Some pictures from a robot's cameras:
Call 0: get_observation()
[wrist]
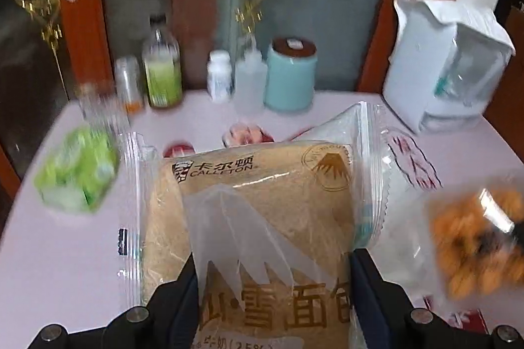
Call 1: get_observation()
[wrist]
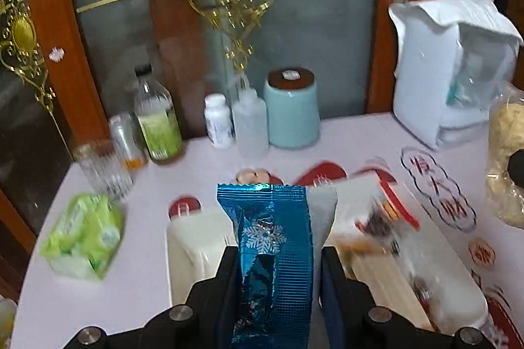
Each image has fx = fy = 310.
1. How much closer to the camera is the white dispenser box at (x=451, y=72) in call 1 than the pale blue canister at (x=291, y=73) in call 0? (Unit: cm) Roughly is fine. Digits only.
11
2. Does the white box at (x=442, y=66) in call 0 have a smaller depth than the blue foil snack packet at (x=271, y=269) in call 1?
no
